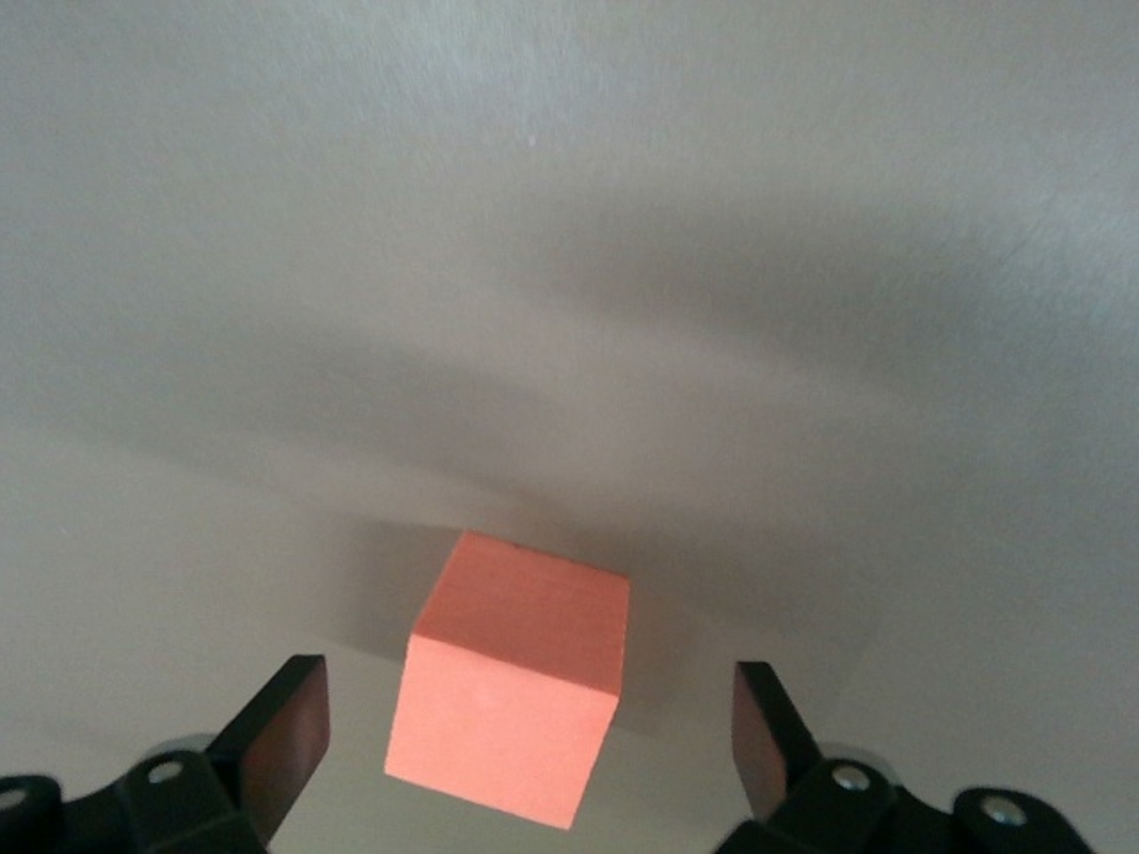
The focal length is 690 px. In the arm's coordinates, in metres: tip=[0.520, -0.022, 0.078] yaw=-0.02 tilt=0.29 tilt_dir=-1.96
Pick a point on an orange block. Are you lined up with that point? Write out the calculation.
Orange block: at (516, 648)
Spot straight below the gripper: (570, 527)
Error right in the picture ≈ -0.011 m
Error up in the picture ≈ -0.014 m
Picture right, in the arm's axes = (cos(yaw), sin(yaw)) = (cos(-0.02), sin(-0.02)) = (1.000, -0.020)
Picture up, in the arm's axes = (-sin(yaw), cos(yaw)) = (0.020, 1.000)
Move = error right * picture right + error up * picture up = -0.011 * (1.000, -0.020) + (-0.014) * (0.020, 1.000) = (-0.011, -0.014) m
Goal = tip + move = (0.520, -0.022) + (-0.011, -0.014) = (0.509, -0.036) m
Distance to move = sqrt((-0.011)^2 + (-0.014)^2) = 0.018 m
Lined up (within 0.02 m)? 0.018 < 0.02, so yes
